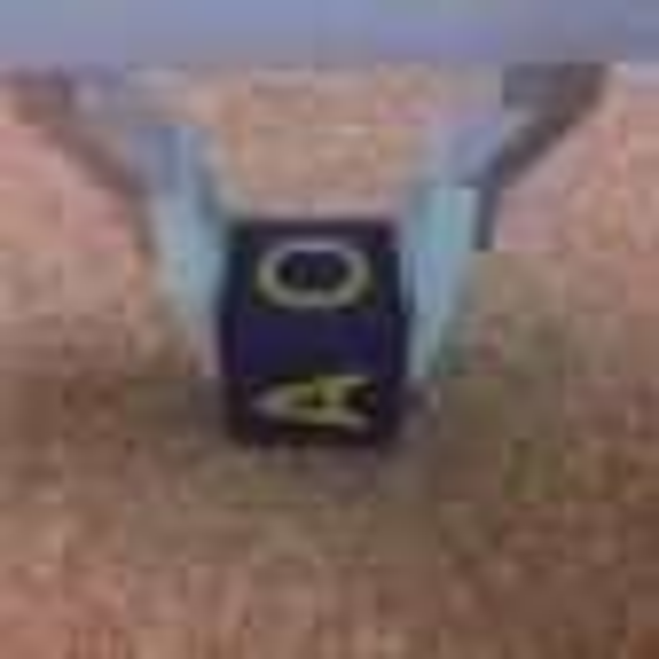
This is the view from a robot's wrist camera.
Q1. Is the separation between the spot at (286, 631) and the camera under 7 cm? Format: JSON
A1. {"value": false}

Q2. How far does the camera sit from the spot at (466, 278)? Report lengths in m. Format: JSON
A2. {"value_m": 0.200}

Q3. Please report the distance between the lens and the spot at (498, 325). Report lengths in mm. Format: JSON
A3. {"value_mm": 190}

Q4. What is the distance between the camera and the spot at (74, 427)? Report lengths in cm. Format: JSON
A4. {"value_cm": 16.8}

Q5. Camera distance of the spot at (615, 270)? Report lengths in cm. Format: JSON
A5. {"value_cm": 20.3}

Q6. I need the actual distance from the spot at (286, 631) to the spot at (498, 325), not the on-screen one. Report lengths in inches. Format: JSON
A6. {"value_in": 3.3}

